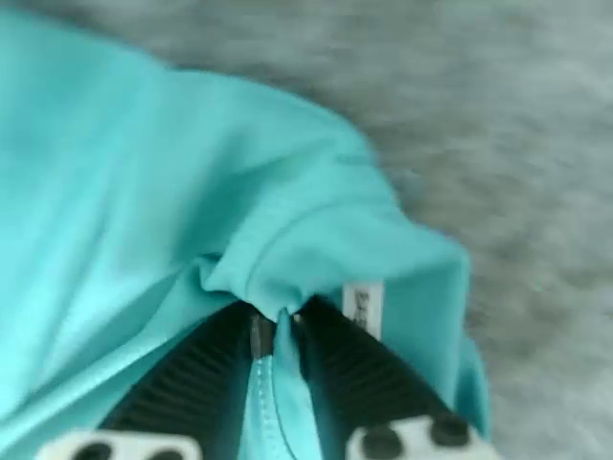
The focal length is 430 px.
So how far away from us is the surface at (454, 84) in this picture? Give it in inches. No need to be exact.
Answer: 4
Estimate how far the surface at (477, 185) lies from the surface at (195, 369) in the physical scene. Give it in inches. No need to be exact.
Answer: 3
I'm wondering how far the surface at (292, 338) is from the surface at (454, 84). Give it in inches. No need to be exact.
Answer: 3
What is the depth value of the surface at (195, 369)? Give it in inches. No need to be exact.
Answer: 4
